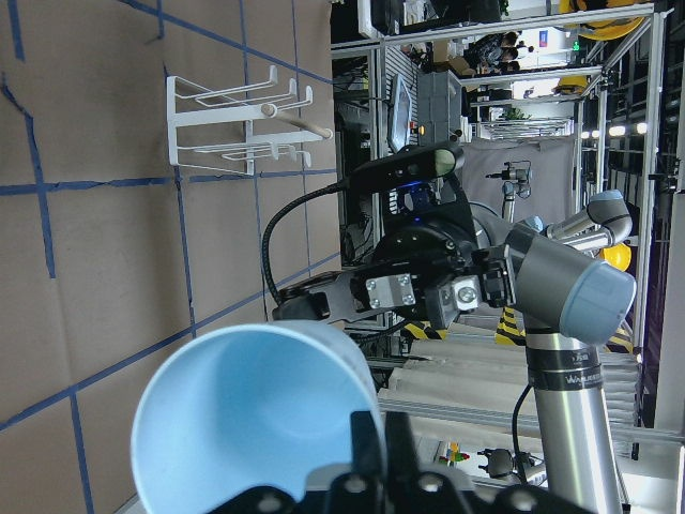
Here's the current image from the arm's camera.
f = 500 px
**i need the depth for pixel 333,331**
0.193 m

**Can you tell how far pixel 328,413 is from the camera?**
0.214 m

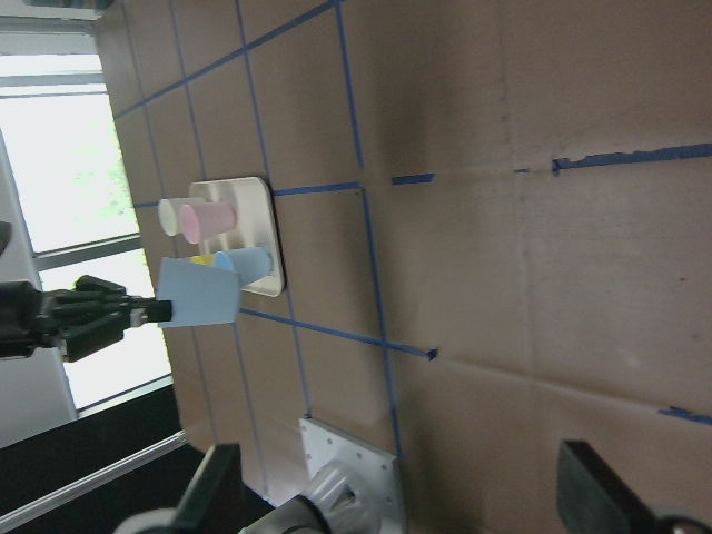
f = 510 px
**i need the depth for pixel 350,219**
0.751 m

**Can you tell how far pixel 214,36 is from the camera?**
0.901 m

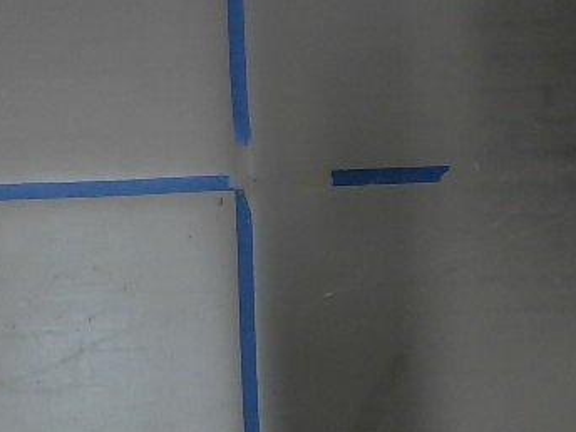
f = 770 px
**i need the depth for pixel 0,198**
0.480 m

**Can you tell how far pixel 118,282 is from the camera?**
0.490 m

